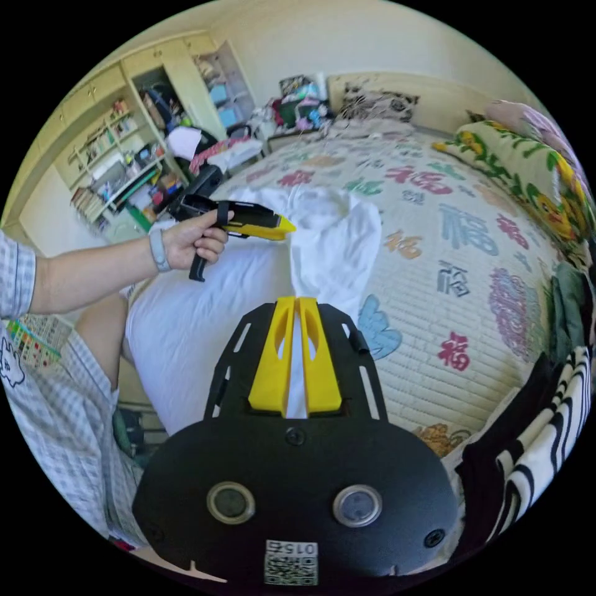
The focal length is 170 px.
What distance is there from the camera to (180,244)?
224 millimetres

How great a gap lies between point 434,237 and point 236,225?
0.359 m

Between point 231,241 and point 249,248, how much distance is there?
79 mm

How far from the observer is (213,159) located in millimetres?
1010

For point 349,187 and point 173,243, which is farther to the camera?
point 349,187

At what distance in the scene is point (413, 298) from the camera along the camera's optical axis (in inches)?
8.51

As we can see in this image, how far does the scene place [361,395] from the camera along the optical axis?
2.35 inches

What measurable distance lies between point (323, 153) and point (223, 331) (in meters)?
0.919

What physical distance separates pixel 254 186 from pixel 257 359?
72.2 centimetres

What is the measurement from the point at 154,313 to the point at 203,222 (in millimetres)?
304

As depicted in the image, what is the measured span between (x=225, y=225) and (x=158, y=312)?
0.987 feet

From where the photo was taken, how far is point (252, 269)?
330mm

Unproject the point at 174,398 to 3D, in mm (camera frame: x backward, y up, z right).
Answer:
(-230, -169, -212)

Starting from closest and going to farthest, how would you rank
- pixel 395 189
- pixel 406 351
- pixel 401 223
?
pixel 406 351, pixel 401 223, pixel 395 189

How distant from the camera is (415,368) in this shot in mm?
173

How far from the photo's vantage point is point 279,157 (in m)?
0.827

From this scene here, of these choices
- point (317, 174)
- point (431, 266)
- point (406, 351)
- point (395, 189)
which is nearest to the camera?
point (406, 351)

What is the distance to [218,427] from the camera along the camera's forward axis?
45 mm

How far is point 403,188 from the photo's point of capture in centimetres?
36.3

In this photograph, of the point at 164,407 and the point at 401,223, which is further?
the point at 401,223

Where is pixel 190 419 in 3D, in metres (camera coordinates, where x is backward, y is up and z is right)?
(-0.206, -0.186, -0.166)

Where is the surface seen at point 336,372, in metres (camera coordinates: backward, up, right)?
(-0.069, -0.030, 0.017)

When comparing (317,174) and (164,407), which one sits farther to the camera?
(317,174)
